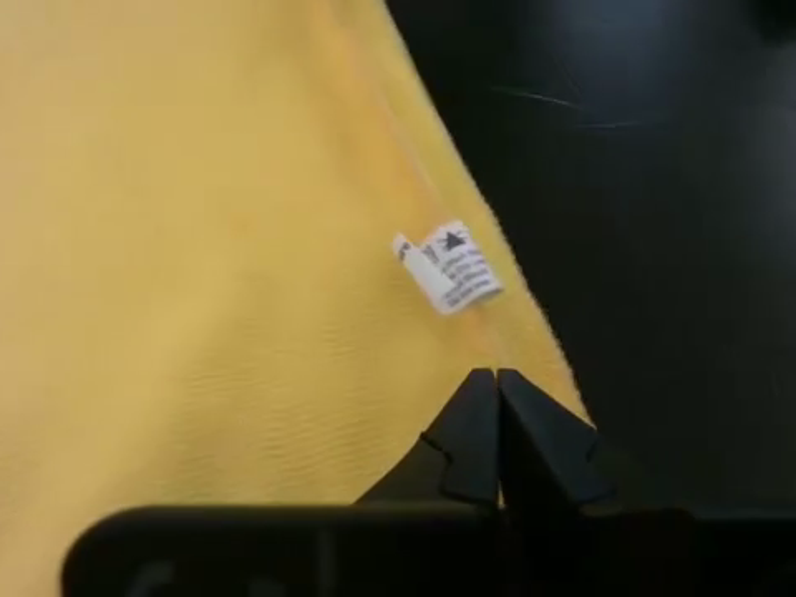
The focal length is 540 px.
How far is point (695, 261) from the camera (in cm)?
16.0
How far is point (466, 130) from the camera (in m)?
0.17
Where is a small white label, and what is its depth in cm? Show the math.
Position in the image: (446, 269)
Opposite edges: (428, 235), (470, 303)
Size in pixels = √((470 − 428)² + (303 − 235)²) = 80 px
True size ≈ 2.1 cm
Distance from the camera = focal length × true size ÷ size in pixels = 540 × 2.1 ÷ 80 = 14.2 cm
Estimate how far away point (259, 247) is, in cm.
14.8
